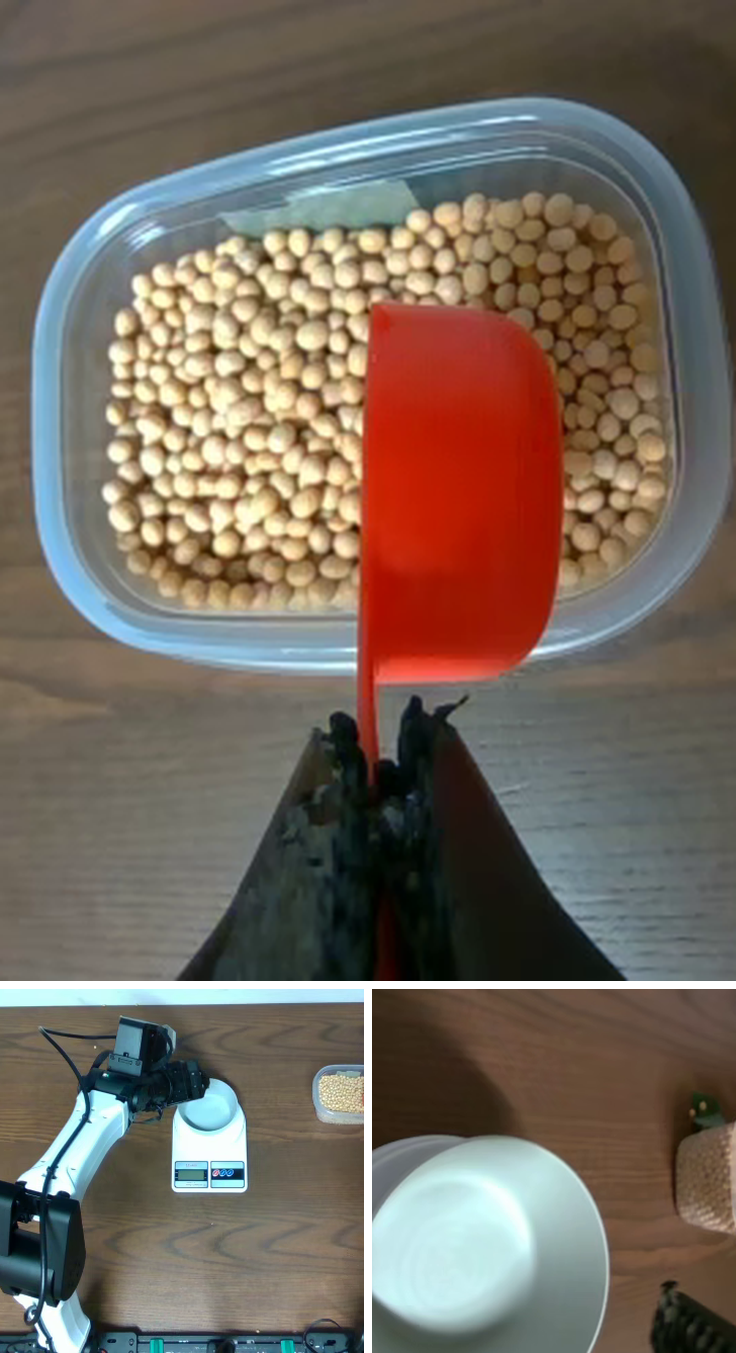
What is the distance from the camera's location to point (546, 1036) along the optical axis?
0.29 metres

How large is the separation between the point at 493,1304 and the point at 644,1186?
188 mm

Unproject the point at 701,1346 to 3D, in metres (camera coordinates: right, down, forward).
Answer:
(0.029, 0.035, 0.082)

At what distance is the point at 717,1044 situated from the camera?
43.0cm

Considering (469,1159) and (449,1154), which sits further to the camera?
(469,1159)

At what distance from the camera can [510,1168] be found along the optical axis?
0.18m

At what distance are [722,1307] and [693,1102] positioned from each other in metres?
0.20

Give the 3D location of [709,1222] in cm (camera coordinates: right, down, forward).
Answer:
(12.7, 4.3, 34.9)

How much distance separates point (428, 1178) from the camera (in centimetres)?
18.0

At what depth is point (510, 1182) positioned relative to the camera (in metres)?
0.20

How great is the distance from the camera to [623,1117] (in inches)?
13.16

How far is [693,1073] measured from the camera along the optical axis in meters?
0.40

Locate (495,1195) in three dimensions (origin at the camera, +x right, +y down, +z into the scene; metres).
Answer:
(-0.031, 0.013, 0.203)

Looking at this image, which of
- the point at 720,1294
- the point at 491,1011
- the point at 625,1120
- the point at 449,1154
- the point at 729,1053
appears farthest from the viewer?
the point at 729,1053

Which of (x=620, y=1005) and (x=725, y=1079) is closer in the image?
(x=620, y=1005)

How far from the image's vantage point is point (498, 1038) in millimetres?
260

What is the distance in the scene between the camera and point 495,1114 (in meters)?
0.26

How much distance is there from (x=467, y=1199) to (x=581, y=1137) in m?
0.13

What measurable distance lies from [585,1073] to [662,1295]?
19.8 centimetres

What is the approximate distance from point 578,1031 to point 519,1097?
8.0cm

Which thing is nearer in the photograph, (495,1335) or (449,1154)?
(449,1154)

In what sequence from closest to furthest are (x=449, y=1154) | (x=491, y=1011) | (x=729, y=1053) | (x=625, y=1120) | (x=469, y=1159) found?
(x=449, y=1154) < (x=469, y=1159) < (x=491, y=1011) < (x=625, y=1120) < (x=729, y=1053)

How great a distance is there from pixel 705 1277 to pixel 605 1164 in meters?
0.17
